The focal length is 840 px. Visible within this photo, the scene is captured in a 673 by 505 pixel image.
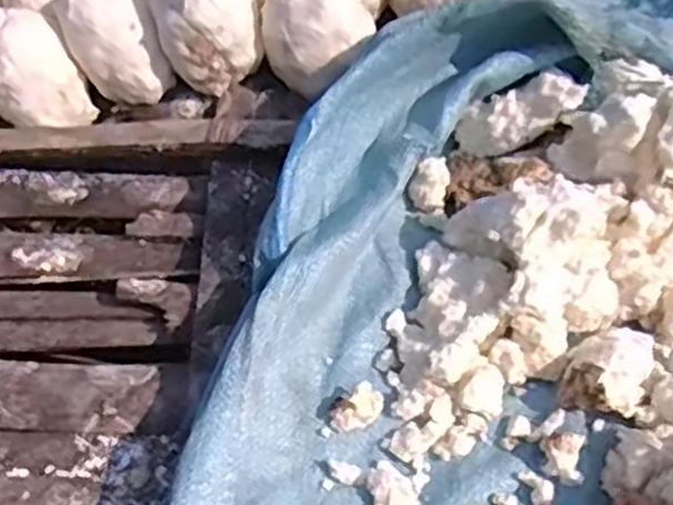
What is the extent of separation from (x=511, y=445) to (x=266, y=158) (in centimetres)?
27.9

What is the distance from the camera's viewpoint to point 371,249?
22.79 inches

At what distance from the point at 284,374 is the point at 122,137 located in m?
0.246

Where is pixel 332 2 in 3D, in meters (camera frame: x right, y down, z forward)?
(-0.004, -0.186, 0.648)

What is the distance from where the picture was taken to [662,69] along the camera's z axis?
0.618 metres

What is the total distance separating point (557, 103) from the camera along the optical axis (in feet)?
1.974

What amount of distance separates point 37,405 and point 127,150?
0.710ft

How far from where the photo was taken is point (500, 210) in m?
0.537

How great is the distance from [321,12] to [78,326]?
29.3 centimetres

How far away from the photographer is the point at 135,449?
0.522 m

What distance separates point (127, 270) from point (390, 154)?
0.212 meters

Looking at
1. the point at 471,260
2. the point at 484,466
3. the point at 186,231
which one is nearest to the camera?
the point at 484,466

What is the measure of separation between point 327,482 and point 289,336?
9.4cm

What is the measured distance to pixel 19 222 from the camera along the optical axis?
65.9cm

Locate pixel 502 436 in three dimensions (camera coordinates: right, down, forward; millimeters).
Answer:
(103, 114, 514)

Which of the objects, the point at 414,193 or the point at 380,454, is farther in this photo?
the point at 414,193

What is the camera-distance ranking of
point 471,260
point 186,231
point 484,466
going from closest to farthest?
point 484,466 < point 471,260 < point 186,231

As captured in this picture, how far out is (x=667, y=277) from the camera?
543mm

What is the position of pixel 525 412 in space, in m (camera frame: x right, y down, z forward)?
(0.119, 0.101, 0.526)

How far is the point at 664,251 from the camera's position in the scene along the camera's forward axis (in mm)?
546

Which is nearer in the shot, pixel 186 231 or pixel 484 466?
pixel 484 466

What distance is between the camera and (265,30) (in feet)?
2.186
